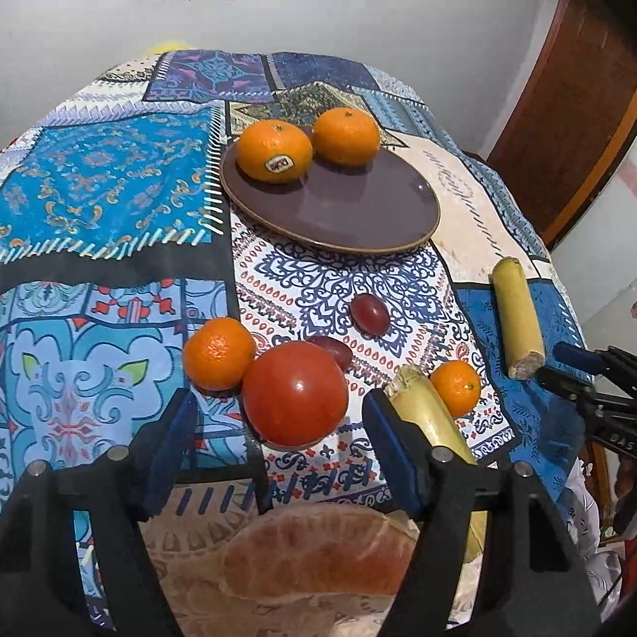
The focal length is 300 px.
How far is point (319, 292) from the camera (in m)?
0.19
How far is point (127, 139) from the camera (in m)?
0.26
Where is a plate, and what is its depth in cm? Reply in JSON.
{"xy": [357, 215], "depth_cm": 23.0}
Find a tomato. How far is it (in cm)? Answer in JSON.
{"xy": [293, 393], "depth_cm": 11.6}
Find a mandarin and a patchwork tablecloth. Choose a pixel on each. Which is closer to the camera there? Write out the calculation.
Mandarin: at (218, 353), depth ~ 13.3 cm
Patchwork tablecloth: at (93, 186), depth ~ 20.7 cm
Comparison: 13.3 < 20.7
Answer: mandarin
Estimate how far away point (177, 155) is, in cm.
24.1
